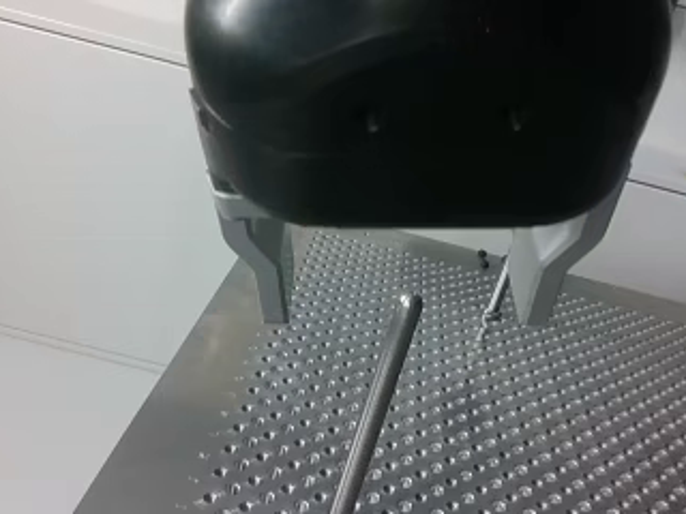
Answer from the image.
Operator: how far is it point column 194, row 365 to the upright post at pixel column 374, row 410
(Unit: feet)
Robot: 0.6 ft
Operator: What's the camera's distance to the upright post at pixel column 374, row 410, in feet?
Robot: 1.0 ft
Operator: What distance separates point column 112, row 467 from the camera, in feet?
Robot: 1.2 ft
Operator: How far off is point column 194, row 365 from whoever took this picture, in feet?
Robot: 1.5 ft
